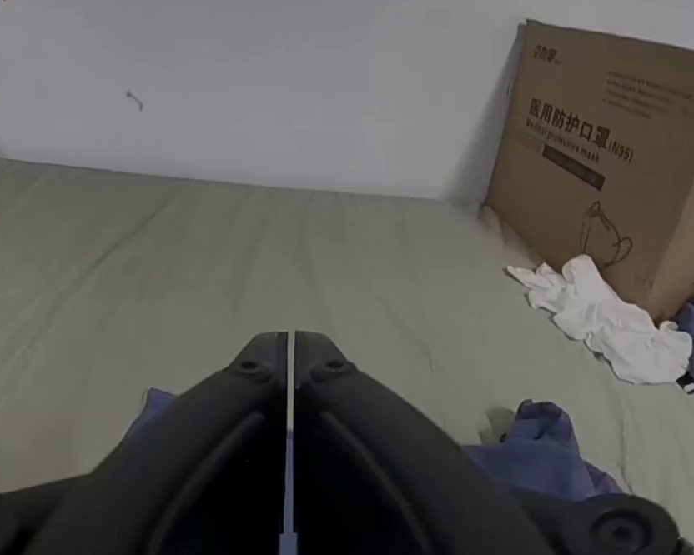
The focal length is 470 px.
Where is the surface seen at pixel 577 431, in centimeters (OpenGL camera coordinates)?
(29.1, -21.2, -56.2)

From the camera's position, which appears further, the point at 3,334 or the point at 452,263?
the point at 452,263

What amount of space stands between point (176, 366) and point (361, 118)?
75.8cm

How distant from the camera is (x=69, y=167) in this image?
3.095ft

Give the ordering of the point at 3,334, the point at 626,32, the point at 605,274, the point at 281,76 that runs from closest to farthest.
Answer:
the point at 3,334
the point at 605,274
the point at 281,76
the point at 626,32

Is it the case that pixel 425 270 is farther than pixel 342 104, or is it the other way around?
pixel 342 104

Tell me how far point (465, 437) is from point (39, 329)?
52.4 centimetres

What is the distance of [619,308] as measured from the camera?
745mm

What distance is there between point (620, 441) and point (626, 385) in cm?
12.7

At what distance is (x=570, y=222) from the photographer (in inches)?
36.59

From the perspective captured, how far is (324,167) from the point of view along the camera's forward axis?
112.3cm

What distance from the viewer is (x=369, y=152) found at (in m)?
1.129

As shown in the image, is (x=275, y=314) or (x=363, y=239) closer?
(x=275, y=314)

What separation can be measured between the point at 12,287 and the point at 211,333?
295 mm

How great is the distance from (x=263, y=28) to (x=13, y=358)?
81.4 cm

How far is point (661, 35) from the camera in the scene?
1.133m

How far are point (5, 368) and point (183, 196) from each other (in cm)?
57.2

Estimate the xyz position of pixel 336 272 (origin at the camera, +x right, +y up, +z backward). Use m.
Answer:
(-0.017, 0.007, -0.808)

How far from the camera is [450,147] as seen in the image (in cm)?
117.0

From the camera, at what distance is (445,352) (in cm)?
66.9

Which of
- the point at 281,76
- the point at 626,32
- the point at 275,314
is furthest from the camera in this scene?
the point at 626,32

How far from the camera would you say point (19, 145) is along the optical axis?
92.7cm

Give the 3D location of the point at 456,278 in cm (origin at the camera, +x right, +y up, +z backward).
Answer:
(19.8, -0.8, -86.1)
